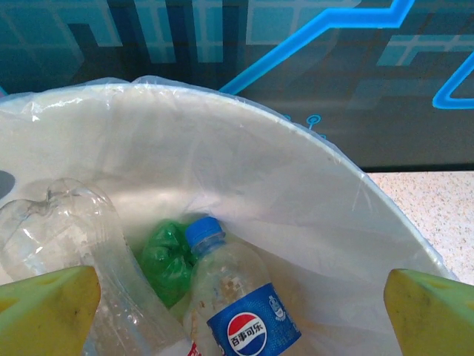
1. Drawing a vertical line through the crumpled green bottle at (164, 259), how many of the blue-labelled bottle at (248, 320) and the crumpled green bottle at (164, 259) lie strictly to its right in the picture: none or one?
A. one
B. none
A
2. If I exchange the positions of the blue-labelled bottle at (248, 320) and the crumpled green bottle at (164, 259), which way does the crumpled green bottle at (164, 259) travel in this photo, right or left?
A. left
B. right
B
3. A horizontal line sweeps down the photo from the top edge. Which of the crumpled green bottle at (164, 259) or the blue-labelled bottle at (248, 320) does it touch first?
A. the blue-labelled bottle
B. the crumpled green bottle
B
